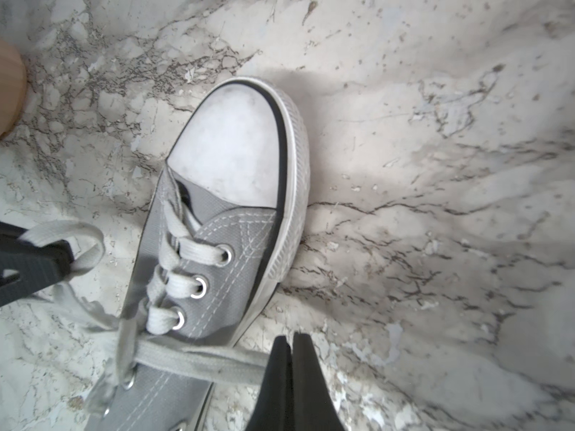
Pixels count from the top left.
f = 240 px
depth difference (the surface at 132,129 farther than the shoe located at 230,239)	9.0 centimeters
depth difference (the surface at 25,213 farther than the surface at 190,355)	13.3 centimeters
the surface at 517,179 range from camera	10.7 centimeters
